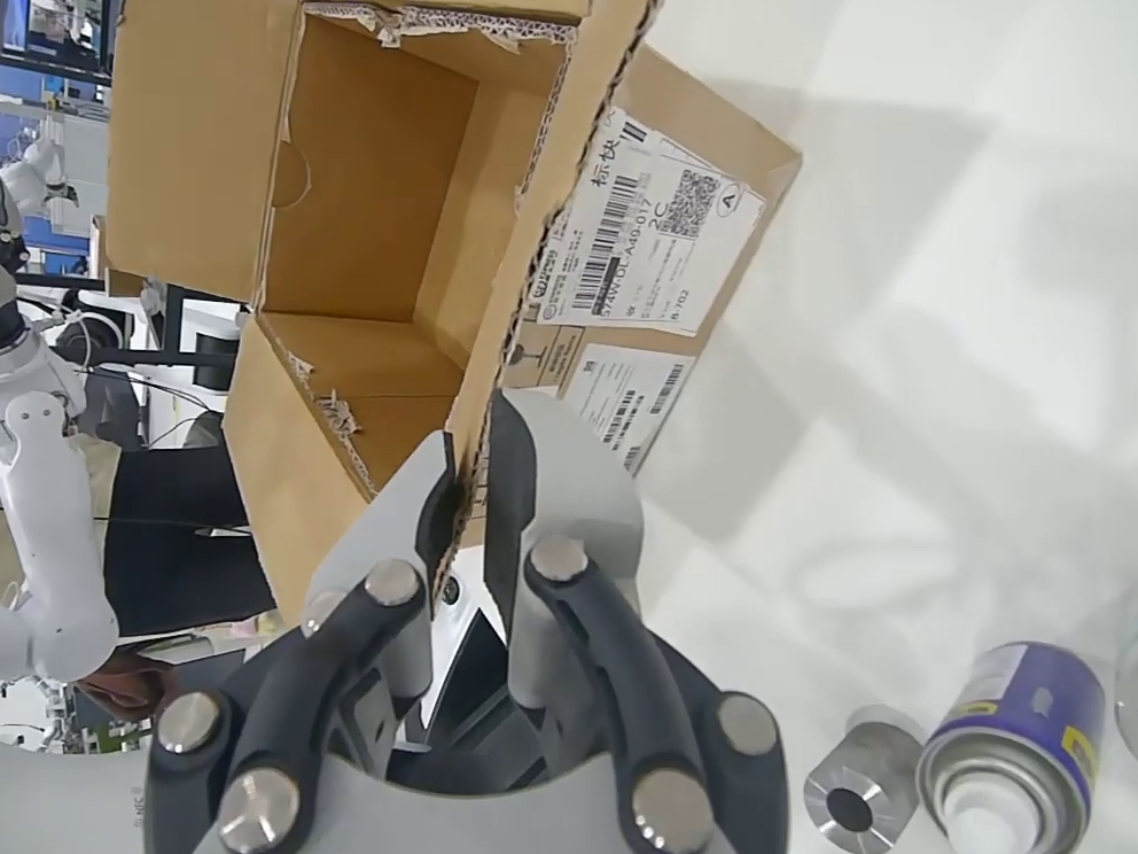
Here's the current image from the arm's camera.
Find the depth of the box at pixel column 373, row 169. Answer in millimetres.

464 millimetres

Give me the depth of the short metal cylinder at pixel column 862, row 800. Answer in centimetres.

23.3 centimetres

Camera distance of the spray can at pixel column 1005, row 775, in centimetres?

14.5 centimetres

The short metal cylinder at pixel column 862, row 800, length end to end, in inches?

2.3 inches

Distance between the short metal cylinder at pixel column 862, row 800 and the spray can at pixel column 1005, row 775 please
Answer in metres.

0.112 metres

